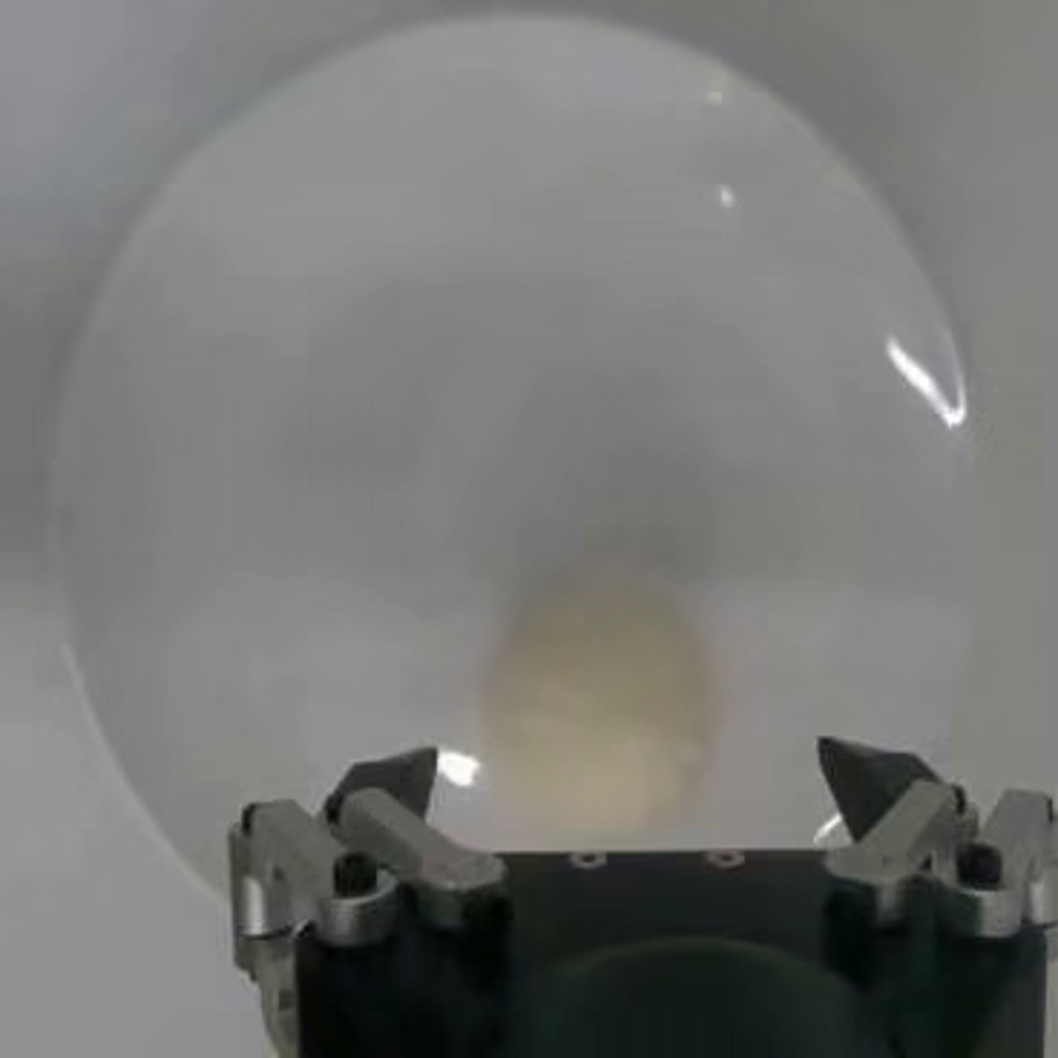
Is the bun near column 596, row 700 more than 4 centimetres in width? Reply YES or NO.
YES
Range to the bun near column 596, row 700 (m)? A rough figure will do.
about 0.33 metres
